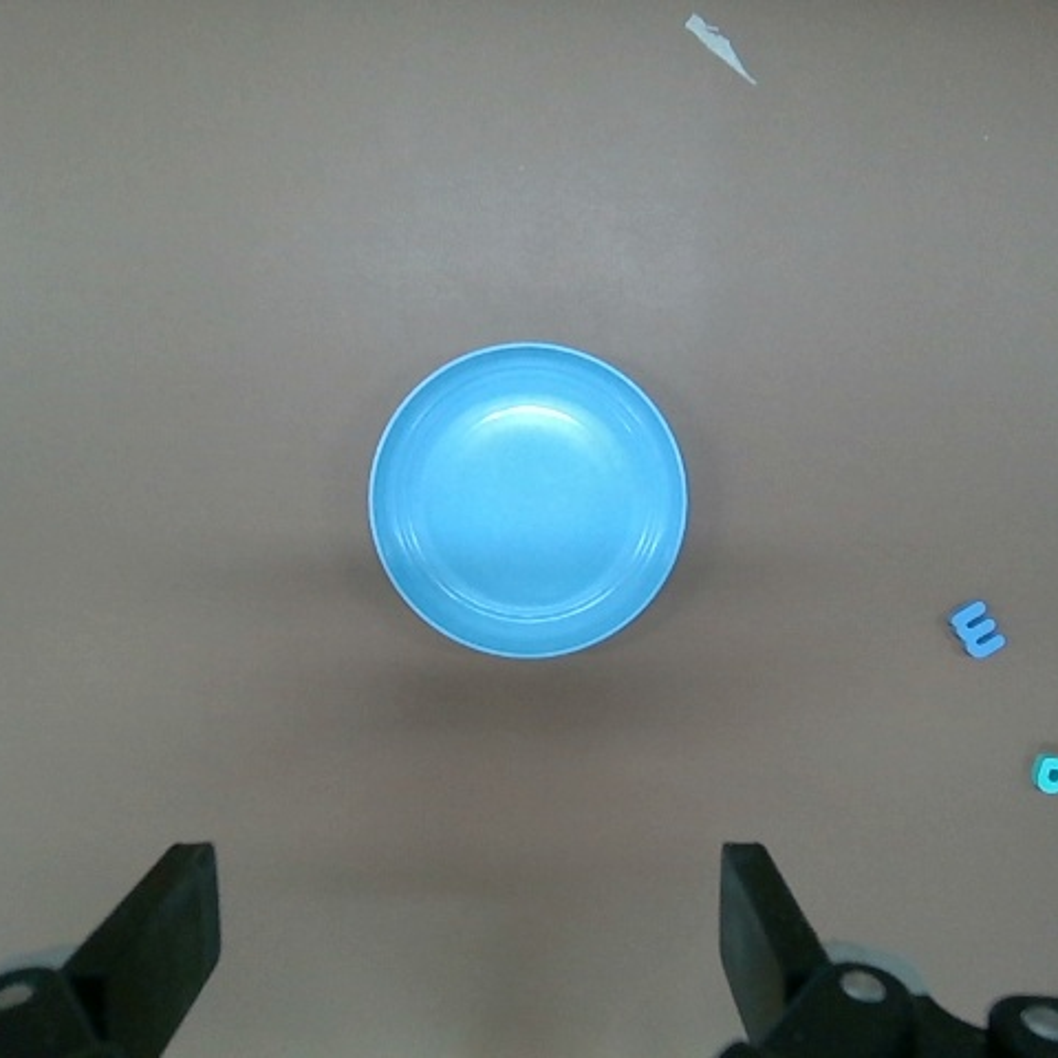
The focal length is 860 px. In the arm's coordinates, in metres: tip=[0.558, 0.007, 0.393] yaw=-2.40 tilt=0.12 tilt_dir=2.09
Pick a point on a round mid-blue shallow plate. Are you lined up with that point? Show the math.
Round mid-blue shallow plate: at (530, 497)
Going straight down, the gripper lands at: (524, 510)
Offset right in the image ~ 0.004 m
Offset up in the image ~ 0.009 m
Image right, in the arm's axes = (cos(yaw), sin(yaw)) = (cos(-2.40), sin(-2.40)) = (-0.737, -0.675)
Image up, in the arm's axes = (-sin(yaw), cos(yaw)) = (0.675, -0.737)
Move = offset right * image right + offset up * image up = 0.004 * (-0.737, -0.675) + 0.009 * (0.675, -0.737) = (0.003, -0.009) m
Target = tip + move = (0.558, 0.007) + (0.003, -0.009) = (0.561, -0.002) m
Length of the move = sqrt(0.003**2 + (-0.009)**2) = 0.009 m
Lined up (within 0.02 m)? 0.009 < 0.02, so yes
